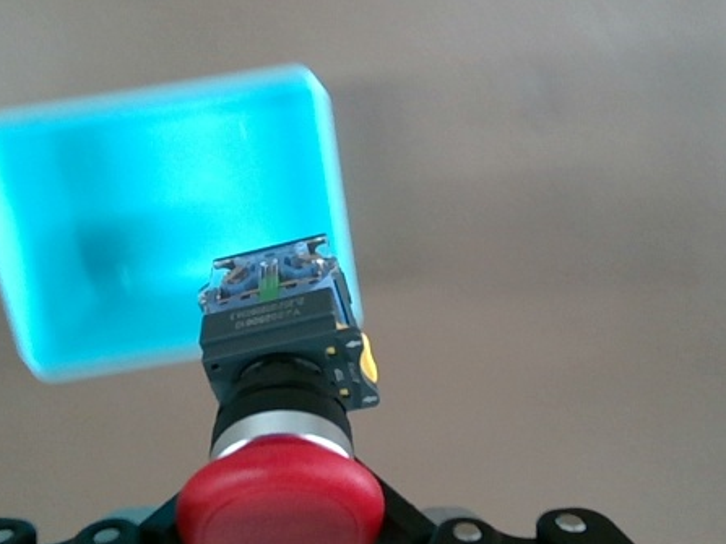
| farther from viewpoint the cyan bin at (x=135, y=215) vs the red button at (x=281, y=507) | cyan bin |
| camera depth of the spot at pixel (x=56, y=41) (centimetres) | 28.6 |
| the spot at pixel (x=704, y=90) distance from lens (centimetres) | 33.0 |
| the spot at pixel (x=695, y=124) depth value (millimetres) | 336 |
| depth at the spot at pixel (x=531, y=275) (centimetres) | 35.4 |
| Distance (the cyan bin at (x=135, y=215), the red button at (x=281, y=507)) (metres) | 0.240 |
